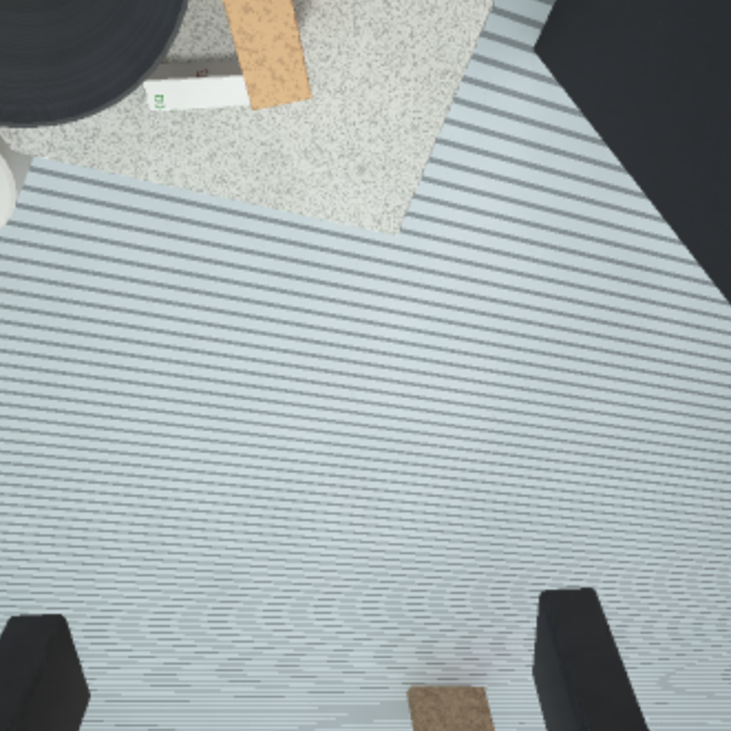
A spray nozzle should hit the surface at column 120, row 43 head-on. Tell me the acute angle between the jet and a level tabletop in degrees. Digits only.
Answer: 35
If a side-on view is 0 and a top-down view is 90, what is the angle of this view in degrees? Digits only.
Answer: 46
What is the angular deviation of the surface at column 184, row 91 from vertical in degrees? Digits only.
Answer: 89
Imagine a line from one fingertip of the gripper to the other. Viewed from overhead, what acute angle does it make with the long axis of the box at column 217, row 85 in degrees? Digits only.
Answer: 2
